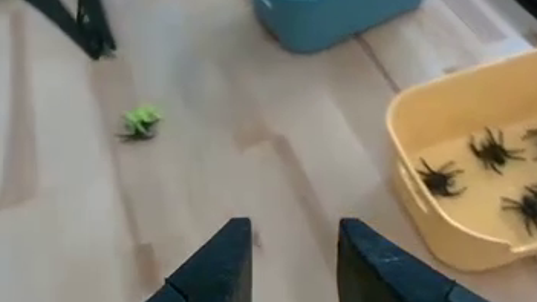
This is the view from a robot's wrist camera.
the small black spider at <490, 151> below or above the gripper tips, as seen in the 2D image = above
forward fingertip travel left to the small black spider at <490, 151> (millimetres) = 205
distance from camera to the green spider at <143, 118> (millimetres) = 368
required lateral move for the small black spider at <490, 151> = right
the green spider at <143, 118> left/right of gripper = left
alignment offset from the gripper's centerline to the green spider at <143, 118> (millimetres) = 95 to the left, then 45 down
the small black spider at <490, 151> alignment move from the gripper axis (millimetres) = 139 to the right, then 50 down
